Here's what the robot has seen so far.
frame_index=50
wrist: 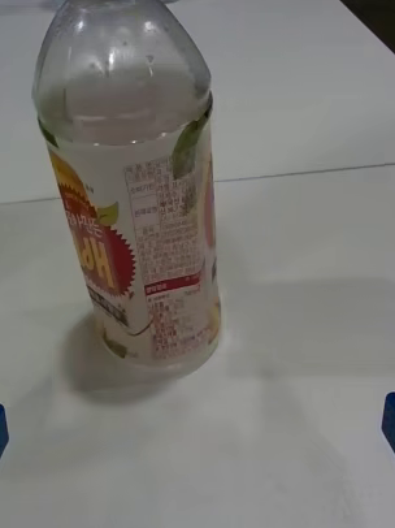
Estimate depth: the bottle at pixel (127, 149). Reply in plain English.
18.0 centimetres.
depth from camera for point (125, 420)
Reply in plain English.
Depth: 25.4 centimetres.
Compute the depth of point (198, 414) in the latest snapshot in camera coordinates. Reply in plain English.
Estimated at 25.5 centimetres.
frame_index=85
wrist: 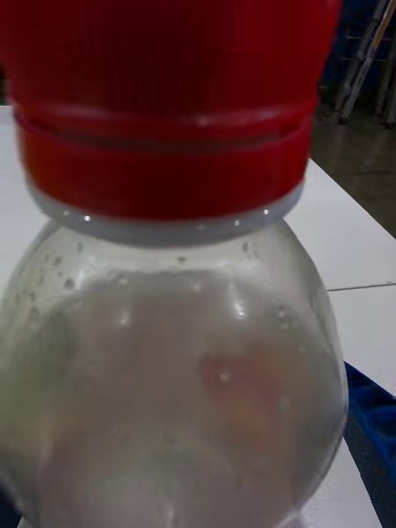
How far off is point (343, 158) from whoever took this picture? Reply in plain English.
Depth: 262.7 centimetres.
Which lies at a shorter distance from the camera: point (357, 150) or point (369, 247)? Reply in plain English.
Should be point (369, 247).
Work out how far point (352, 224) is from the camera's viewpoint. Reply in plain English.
Looks like 39.3 centimetres.
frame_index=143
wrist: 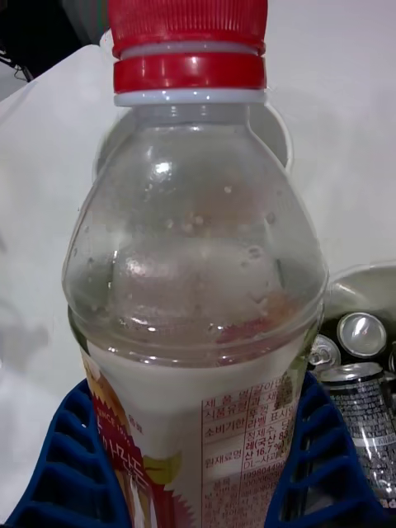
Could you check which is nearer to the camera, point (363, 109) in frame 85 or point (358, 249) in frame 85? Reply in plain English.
point (358, 249) in frame 85
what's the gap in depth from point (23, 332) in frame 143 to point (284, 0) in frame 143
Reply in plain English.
By about 16.4 centimetres.
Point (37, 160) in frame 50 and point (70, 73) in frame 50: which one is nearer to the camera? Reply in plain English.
It's point (70, 73) in frame 50.
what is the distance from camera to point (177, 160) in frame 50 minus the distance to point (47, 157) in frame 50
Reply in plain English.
-25.0 centimetres.
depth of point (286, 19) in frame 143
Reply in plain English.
Depth: 67.6 centimetres.
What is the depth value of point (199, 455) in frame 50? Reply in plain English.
Around 23.9 centimetres.
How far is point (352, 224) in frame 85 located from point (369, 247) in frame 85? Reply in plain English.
approx 4.6 centimetres
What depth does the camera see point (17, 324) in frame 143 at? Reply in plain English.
Somewhere near 53.8 centimetres.
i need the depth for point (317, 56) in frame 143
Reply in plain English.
I'd estimate 62.7 centimetres.
